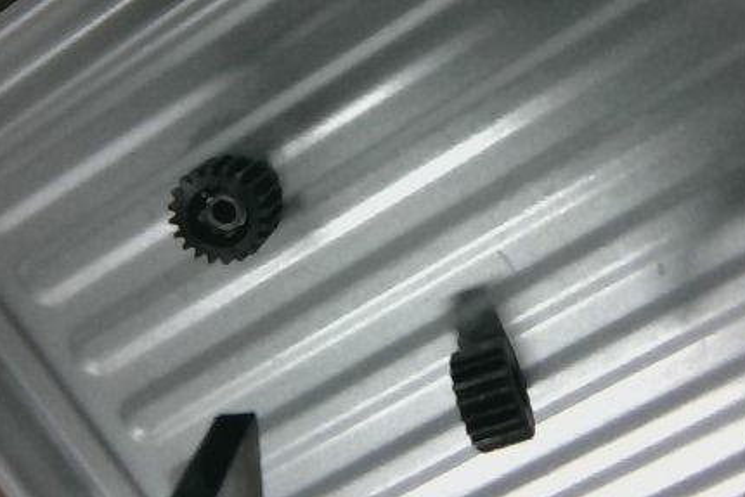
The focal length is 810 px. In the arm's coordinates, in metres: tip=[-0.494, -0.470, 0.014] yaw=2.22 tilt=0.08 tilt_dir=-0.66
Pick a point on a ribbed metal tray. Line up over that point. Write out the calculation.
Ribbed metal tray: pixel (593, 21)
Where the gripper would land: (499, 420)
Gap right in the image: about 0.020 m
Gap up in the image: about 0.080 m
Image right, in the arm's axes = (cos(yaw), sin(yaw)) = (cos(2.22), sin(2.22)) = (-0.605, 0.797)
Image up, in the arm's axes = (-sin(yaw), cos(yaw)) = (-0.797, -0.605)
Move = gap right * image right + gap up * image up = 0.020 * (-0.605, 0.797) + 0.080 * (-0.797, -0.605) = (-0.076, -0.032) m
Goal = tip + move = (-0.494, -0.470) + (-0.076, -0.032) = (-0.570, -0.502) m
Distance to move = sqrt((-0.076)^2 + (-0.032)^2) = 0.082 m
Already lined up (within 0.02 m)? 0.082 >= 0.02, so no
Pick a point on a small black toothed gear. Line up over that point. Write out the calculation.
Small black toothed gear: pixel (226, 203)
Where the gripper would land: (499, 420)
Gap right in the image: about -0.055 m
Gap up in the image: about 0.045 m
Image right, in the arm's axes = (cos(yaw), sin(yaw)) = (cos(2.22), sin(2.22)) = (-0.605, 0.797)
Image up, in the arm's axes = (-sin(yaw), cos(yaw)) = (-0.797, -0.605)
Move = gap right * image right + gap up * image up = -0.055 * (-0.605, 0.797) + 0.045 * (-0.797, -0.605) = (-0.003, -0.071) m
Goal = tip + move = (-0.494, -0.470) + (-0.003, -0.071) = (-0.497, -0.541) m
Distance to move = sqrt((-0.003)^2 + (-0.071)^2) = 0.071 m
Already lined up (within 0.02 m)? 0.071 >= 0.02, so no
